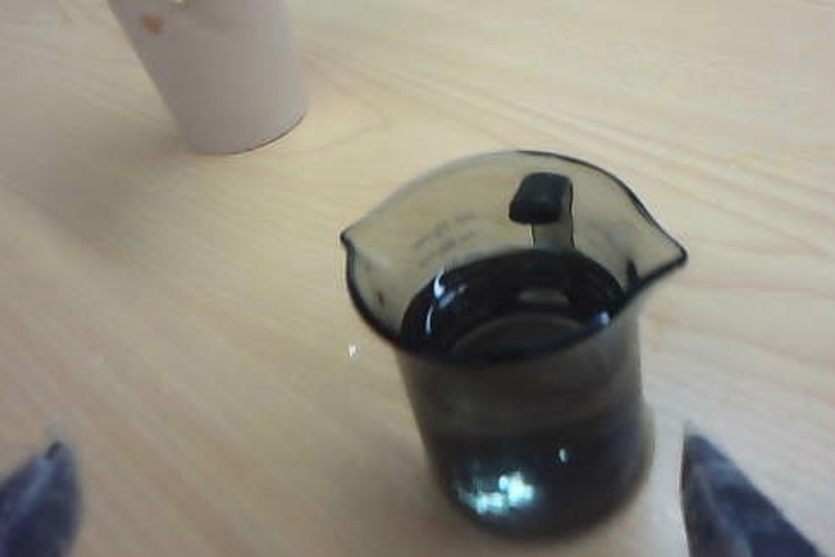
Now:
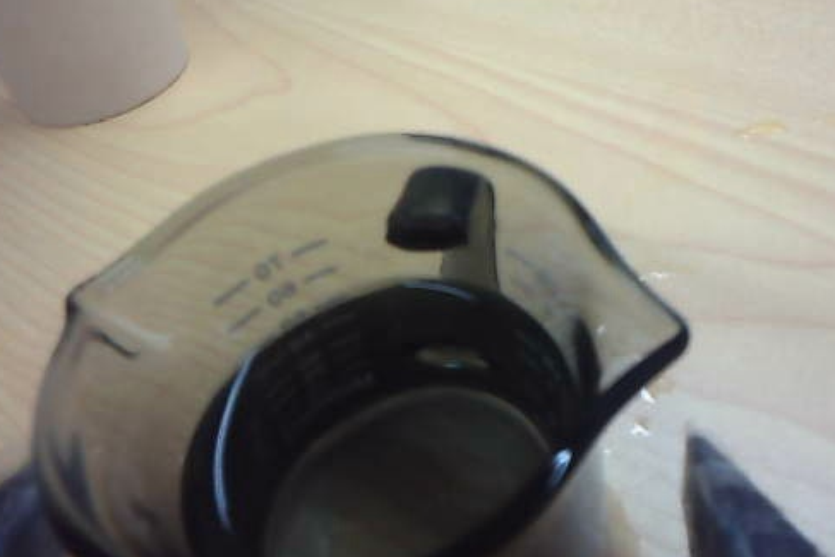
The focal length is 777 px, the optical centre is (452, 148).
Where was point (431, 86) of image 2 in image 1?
[499, 126]
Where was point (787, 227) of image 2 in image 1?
[759, 226]
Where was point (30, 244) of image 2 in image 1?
[212, 236]
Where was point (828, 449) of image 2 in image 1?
[775, 360]
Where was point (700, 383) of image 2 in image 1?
[693, 322]
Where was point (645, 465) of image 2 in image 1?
[656, 369]
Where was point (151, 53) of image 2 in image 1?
[286, 100]
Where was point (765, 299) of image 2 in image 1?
[740, 272]
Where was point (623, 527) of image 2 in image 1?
[641, 403]
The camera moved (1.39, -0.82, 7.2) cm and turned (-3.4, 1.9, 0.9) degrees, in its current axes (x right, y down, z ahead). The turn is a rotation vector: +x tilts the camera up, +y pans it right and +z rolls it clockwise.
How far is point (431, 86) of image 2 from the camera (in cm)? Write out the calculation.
Same point in image 1: (499, 126)
Lens distortion: small
Corrected for the turn = (499, 126) rotated by (3.4, -1.9, -0.9) degrees = (473, 79)
Parallax in x = 473 − 431 = 42 px
Pixels from centre = 473 − 452 = 21 px
Depth = (focal length × move right − pixels from centre × move ahead) ÷ parallax = (777 × 1.39 − 21 × 7.2) ÷ 42 = (1080.03 − 151.2) ÷ 42 = 928.83 ÷ 42 = 22.1 cm
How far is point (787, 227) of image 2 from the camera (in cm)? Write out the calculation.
Same point in image 1: (759, 226)
Lens distortion: small
Corrected for the turn = (759, 226) rotated by (3.4, -1.9, -0.9) degrees = (729, 174)
Parallax in x = 729 − 787 = -58 px
Pixels from centre = 729 − 452 = 277 px
Depth = (focal length × move right − pixels from centre × move ahead) ÷ parallax = (777 × 1.39 − 277 × 7.2) ÷ (-58) = (1080.03 − 1994.4) ÷ (-58) = -914.37 ÷ (-58) = 15.8 cm
